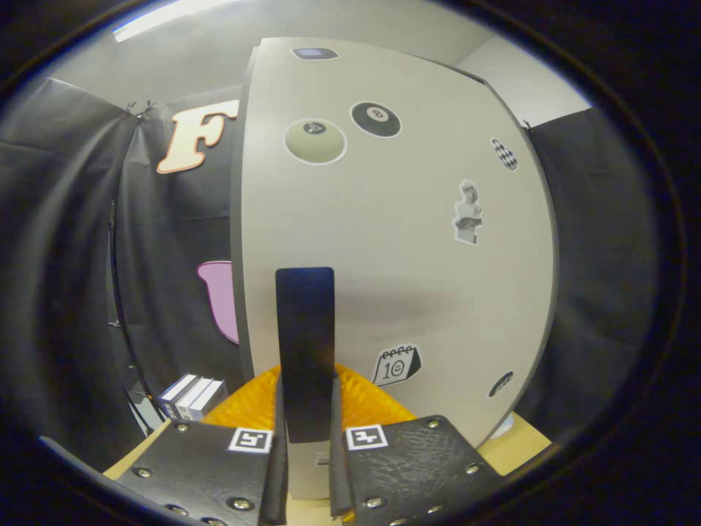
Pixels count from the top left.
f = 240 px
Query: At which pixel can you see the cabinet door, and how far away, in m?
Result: (392,241), 0.172 meters
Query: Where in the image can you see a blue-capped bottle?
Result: I can't answer that: there isn't a blue-capped bottle in the photo.
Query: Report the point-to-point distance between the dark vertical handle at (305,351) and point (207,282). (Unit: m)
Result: I get 0.580 meters.
